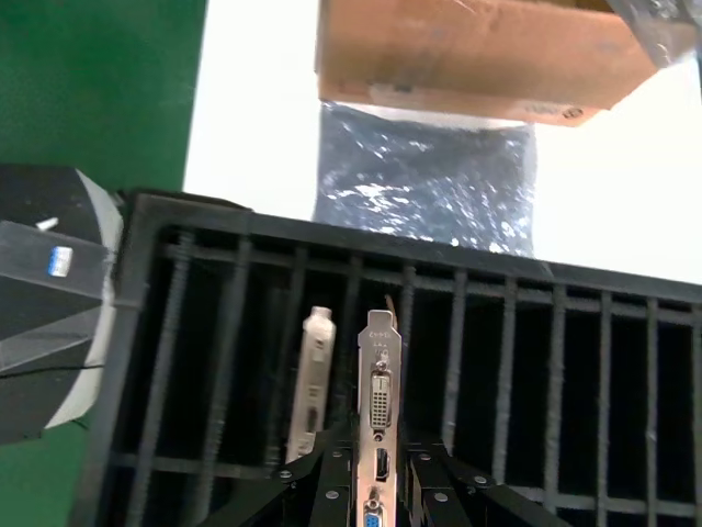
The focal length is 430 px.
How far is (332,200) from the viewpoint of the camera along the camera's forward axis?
0.432m

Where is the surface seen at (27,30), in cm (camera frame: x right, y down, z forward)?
(-89.4, -64.9, 117.0)

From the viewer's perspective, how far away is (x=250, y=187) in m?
0.431

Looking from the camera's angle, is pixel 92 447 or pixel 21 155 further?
pixel 21 155

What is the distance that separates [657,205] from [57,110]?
53.85 inches

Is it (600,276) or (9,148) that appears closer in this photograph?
(600,276)

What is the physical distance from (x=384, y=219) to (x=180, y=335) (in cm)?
22.6

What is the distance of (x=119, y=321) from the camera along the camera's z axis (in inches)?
10.23

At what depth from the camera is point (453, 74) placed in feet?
1.303

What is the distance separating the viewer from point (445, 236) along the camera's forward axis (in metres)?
0.434

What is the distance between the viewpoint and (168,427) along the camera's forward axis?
27.7cm

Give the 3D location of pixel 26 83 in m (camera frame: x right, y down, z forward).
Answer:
(-0.881, -0.492, 1.147)

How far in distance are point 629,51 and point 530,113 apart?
11.3 centimetres

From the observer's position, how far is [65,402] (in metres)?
0.793

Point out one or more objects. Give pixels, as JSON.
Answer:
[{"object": "graphics card", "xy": [381, 384]}, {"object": "black container", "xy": [494, 331]}]

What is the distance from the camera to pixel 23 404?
0.777 m

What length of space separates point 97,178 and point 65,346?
1.706 ft

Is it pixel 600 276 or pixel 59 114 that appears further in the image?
pixel 59 114
